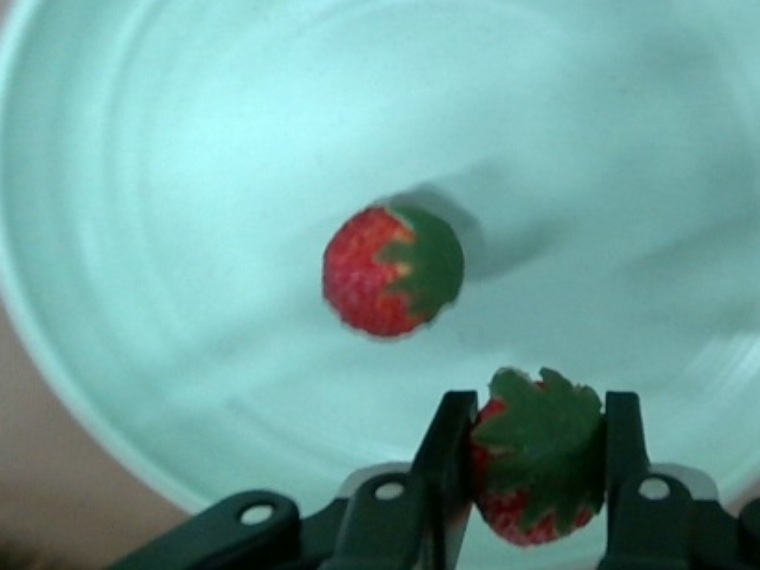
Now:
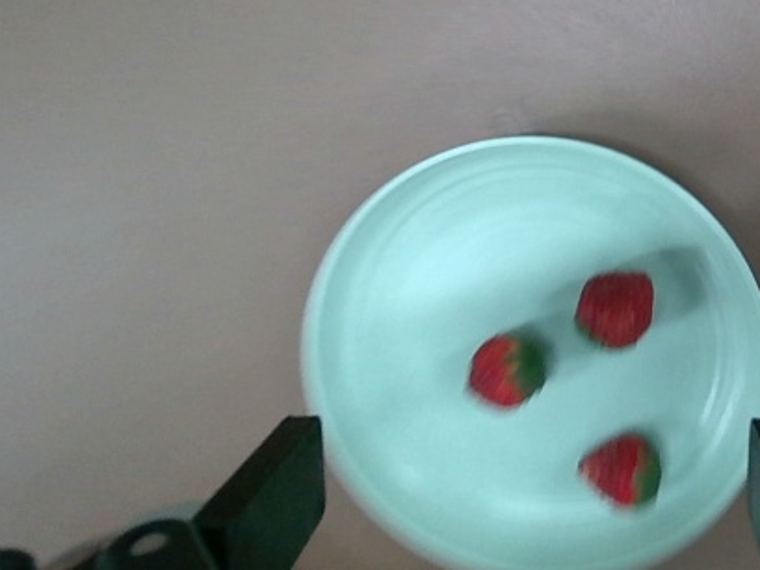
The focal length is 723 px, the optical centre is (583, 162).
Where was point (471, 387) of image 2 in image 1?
[327, 299]
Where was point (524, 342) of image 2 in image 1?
[423, 219]
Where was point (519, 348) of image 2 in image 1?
[412, 232]
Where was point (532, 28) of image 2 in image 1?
out of view
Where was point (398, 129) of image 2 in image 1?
out of view
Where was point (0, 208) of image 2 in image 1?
out of view
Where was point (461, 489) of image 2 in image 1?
[327, 447]
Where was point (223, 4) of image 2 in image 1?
out of view
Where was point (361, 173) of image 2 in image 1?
out of view
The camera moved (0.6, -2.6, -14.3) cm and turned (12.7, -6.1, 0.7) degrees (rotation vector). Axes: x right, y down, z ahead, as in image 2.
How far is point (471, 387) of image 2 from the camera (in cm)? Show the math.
Match in image 1: (327, 299)
Lens distortion: small
Corrected for the turn = (327, 299) rotated by (-12.7, 6.1, -0.7) degrees = (399, 471)
Shift in y = 471 - 387 = 84 px
Pixels from centre = 471 - 162 = 309 px
Depth = (focal length * move down - pixels from centre * move ahead) / shift = (723 * (-2.6) - 309 * (-14.3)) / 84 = (-1879.8 - (-4418.7)) / 84 = 2538.9 / 84 = 30.2 cm
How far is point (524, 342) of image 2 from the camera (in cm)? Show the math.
Match in image 1: (423, 219)
Lens distortion: small
Corrected for the turn = (423, 219) rotated by (-12.7, 6.1, -0.7) degrees = (499, 385)
Shift in y = 385 - 342 = 43 px
Pixels from centre = 385 - 162 = 223 px
Depth = (focal length * move down - pixels from centre * move ahead) / shift = (723 * (-2.6) - 223 * (-14.3)) / 43 = (-1879.8 - (-3188.9)) / 43 = 1309.1 / 43 = 30.4 cm
